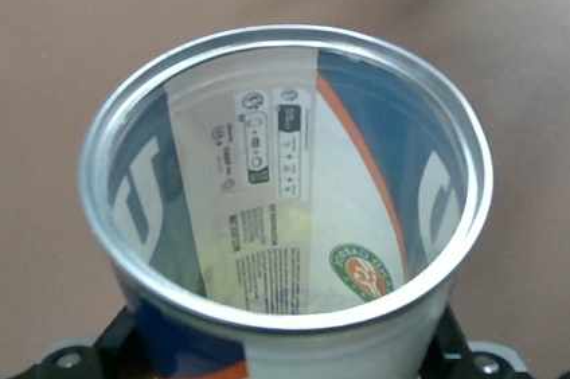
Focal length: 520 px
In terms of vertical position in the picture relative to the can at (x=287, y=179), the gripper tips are further down.
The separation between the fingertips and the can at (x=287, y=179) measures 0.049 m.
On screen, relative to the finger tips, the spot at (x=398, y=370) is lower.
